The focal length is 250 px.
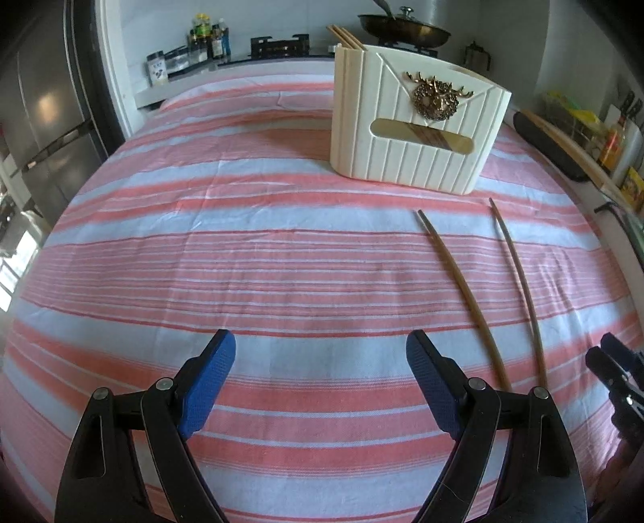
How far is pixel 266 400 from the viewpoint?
0.384 feet

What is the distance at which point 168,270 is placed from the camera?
164 millimetres

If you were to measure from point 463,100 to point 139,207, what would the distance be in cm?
32.1

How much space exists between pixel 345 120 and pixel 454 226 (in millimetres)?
132

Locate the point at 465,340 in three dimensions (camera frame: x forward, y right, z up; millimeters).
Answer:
(136, 93, -48)

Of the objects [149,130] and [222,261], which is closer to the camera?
[222,261]

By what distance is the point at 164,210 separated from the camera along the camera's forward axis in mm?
202

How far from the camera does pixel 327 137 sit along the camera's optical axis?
28.0 centimetres

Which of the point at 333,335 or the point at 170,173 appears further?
the point at 170,173

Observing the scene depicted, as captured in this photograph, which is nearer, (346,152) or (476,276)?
(476,276)

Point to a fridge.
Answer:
[36, 120]

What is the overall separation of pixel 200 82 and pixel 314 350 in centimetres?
67.3

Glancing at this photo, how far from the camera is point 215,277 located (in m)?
0.16

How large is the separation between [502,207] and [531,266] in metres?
0.08

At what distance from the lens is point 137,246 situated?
0.582ft

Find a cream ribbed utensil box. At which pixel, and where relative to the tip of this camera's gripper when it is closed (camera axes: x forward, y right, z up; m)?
(418,124), offset (0.041, 0.083, 0.153)

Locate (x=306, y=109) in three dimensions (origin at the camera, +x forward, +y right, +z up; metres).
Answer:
(0.341, -0.021, 0.250)

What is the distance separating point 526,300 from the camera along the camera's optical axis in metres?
0.15

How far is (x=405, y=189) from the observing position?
22.0 centimetres
